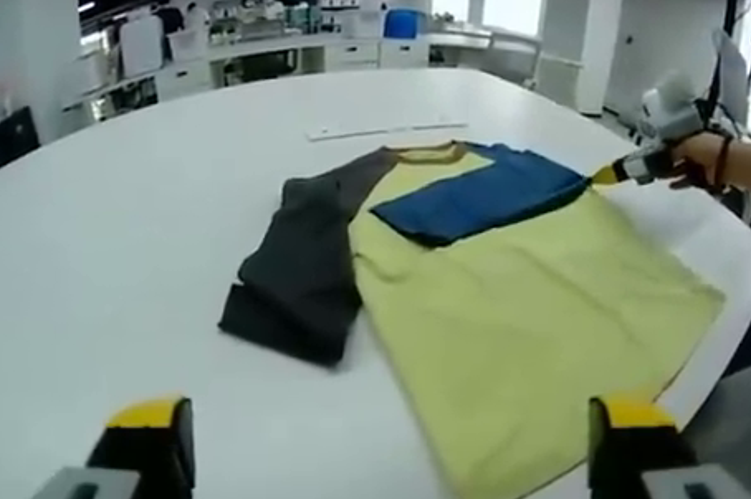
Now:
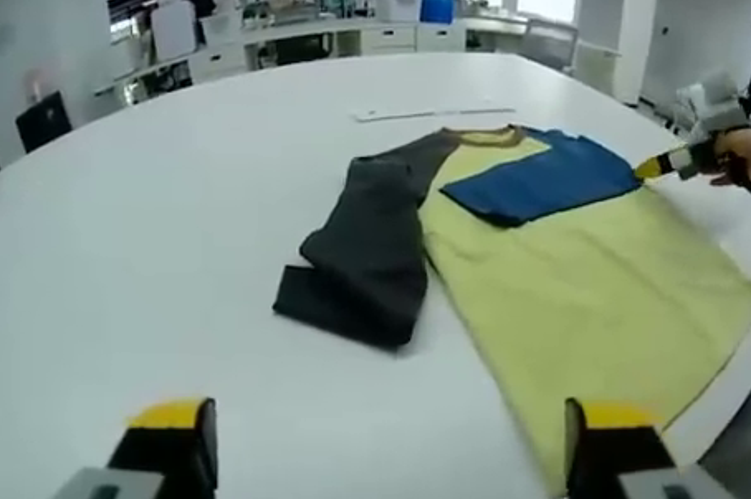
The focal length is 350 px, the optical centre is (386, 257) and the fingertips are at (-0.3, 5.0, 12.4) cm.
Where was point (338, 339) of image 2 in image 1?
[278, 356]
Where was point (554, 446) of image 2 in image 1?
[469, 471]
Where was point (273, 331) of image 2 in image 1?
[219, 347]
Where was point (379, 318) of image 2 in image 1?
[312, 336]
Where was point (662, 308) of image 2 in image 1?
[600, 321]
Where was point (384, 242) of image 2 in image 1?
[313, 263]
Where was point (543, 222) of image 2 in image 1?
[474, 239]
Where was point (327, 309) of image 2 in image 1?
[268, 327]
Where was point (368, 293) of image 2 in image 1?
[298, 314]
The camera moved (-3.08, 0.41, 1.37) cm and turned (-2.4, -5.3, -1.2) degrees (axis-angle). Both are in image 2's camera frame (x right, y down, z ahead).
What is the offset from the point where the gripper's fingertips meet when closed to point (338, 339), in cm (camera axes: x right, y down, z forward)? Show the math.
Match in image 1: (278, 356)
Lens distortion: too large to triangulate
Depth by eye: about 23.1 cm
Right of the camera: about -3.3 cm
Down from the camera: about 5.5 cm
From the fingertips = (right, down, depth) - fingertips = (-3.3, 5.5, 23.1) - (-0.3, 5.0, 12.4) = (-3.0, 0.5, 10.7) cm
Between the fingers? no
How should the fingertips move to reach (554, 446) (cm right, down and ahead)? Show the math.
Match in image 1: (469, 471)
Lens distortion: too large to triangulate
Depth by eye: about 16.6 cm
Right of the camera: about 9.9 cm
Down from the camera: about 11.1 cm
From the fingertips = (right, down, depth) - fingertips = (9.9, 11.1, 16.6) - (-0.3, 5.0, 12.4) = (10.2, 6.1, 4.2) cm
Between the fingers? no
